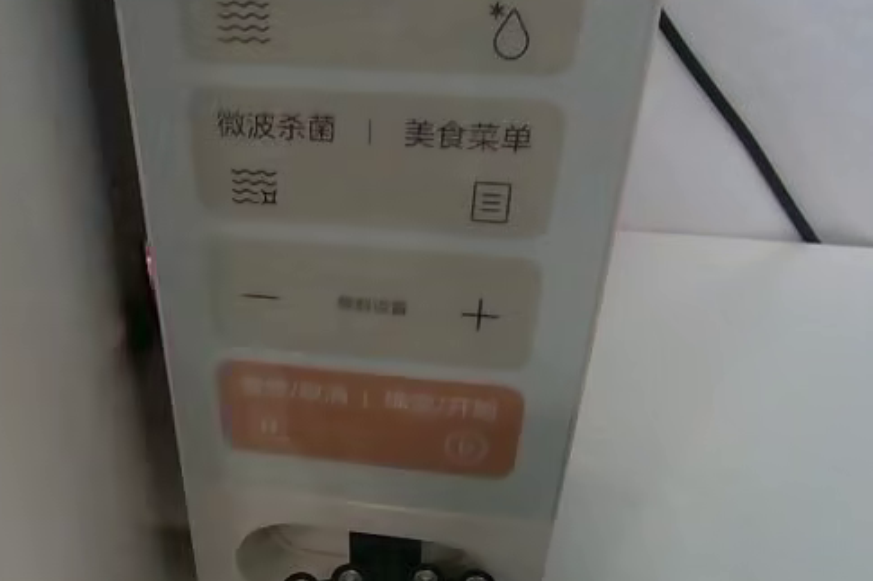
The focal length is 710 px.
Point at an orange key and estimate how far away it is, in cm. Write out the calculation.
Position in the image: (369, 420)
Opposite edges: (220, 404), (521, 434)
Apparent span = √((521 − 220)² + (434 − 404)²) = 302 px
True span ≈ 5.8 cm
Distance = focal length × true span / apparent span = 710 × 5.8 / 302 = 13.6 cm
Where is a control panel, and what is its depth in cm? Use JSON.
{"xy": [366, 187], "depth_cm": 11.3}
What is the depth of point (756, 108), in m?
0.365
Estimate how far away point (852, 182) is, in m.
0.371
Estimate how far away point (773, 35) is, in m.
0.345
